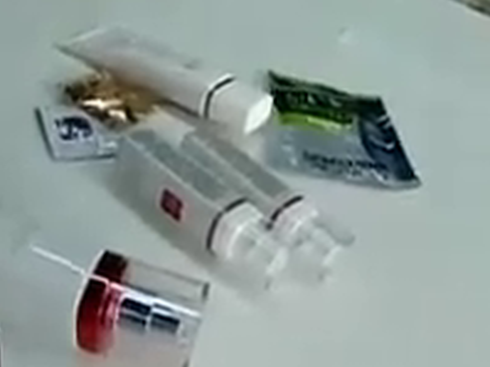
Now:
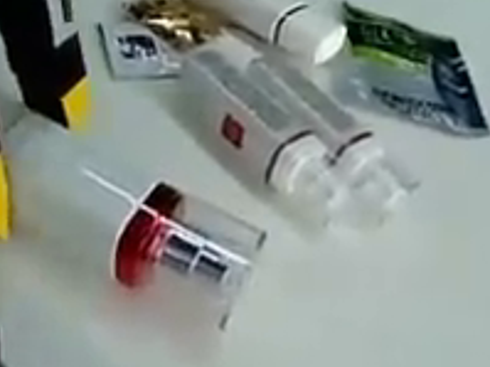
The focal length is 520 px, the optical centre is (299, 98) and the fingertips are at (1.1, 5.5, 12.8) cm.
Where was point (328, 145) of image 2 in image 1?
[263, 211]
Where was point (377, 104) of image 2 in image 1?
[308, 168]
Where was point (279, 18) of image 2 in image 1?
[208, 92]
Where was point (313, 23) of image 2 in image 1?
[241, 94]
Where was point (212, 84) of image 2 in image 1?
[149, 161]
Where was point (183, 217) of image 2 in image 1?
[131, 281]
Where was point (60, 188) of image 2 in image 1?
[13, 265]
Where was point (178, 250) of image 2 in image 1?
[132, 310]
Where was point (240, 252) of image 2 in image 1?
[189, 306]
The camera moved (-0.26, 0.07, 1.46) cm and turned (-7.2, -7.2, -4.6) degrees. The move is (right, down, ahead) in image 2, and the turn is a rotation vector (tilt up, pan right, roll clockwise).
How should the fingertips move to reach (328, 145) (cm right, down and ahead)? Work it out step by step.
Match in image 1: (263, 211)
Lens distortion: small
With the camera's turn undone = (263, 211) rotated by (7.2, 7.2, 4.6) degrees = (322, 143)
Shift in x = 322 − 328 = -6 px, too small to triangulate
Depth by eye ≈ 26.6 cm
Right of the camera = (x − centre x) × depth / focal length = (328 − 299) × 26.6 / 520 = 1.5 cm
Down from the camera = (y − centre y) × depth / focal length = (145 − 98) × 26.6 / 520 = 2.4 cm
Offset = (right, down, depth) − fingertips = (1.5, 2.4, 26.6) − (1.1, 5.5, 12.8) = (0.4, -3.1, 13.8) cm
Between the fingers? no
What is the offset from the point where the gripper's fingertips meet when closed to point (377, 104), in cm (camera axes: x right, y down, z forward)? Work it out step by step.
Match in image 1: (308, 168)
Lens distortion: small
With the camera's turn undone = (308, 168) rotated by (7.2, 7.2, 4.6) degrees = (370, 106)
Shift in x = 370 − 377 = -7 px, too small to triangulate
Depth by eye ≈ 35.8 cm
Right of the camera = (x − centre x) × depth / focal length = (377 − 299) × 35.8 / 520 = 5.4 cm
Down from the camera = (y − centre y) × depth / focal length = (104 − 98) × 35.8 / 520 = 0.4 cm
Offset = (right, down, depth) − fingertips = (5.4, 0.4, 35.8) − (1.1, 5.5, 12.8) = (4.3, -5.1, 23.0) cm
Between the fingers? no
